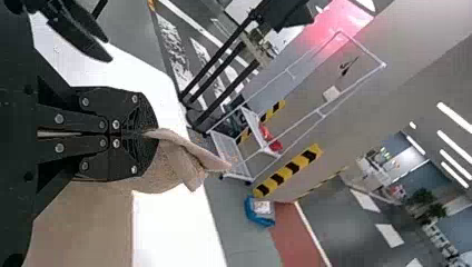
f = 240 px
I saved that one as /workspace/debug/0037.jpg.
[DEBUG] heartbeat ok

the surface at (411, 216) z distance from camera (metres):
12.04
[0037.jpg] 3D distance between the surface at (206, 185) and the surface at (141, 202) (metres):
1.57
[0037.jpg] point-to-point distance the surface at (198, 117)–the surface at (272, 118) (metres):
0.77
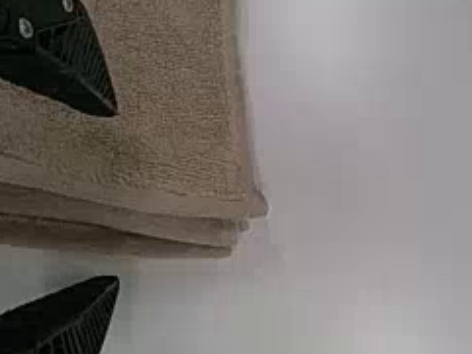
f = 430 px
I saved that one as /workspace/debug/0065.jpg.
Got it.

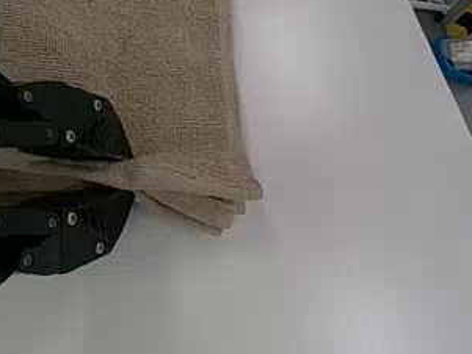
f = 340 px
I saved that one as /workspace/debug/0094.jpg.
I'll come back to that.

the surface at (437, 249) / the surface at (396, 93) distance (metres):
0.15
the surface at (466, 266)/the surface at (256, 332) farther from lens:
surface at (466, 266)
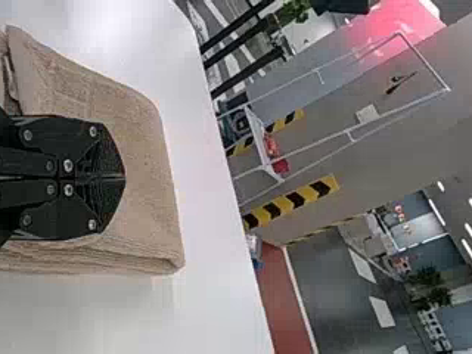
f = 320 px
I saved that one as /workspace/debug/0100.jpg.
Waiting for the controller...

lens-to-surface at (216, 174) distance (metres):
0.53
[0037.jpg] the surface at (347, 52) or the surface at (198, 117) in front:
surface at (347, 52)
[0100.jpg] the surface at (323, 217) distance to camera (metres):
2.61
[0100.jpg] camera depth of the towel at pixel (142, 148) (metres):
0.29
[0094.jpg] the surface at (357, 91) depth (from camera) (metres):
0.30
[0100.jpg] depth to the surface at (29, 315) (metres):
0.20
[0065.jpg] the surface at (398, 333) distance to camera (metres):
0.24
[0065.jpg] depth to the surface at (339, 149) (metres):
0.27
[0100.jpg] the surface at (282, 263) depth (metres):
2.98
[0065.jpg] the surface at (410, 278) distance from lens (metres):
0.25
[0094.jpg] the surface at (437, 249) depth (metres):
0.27
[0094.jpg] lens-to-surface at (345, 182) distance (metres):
0.26
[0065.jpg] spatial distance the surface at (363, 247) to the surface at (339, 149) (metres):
0.06
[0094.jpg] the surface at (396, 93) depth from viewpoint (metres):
0.32
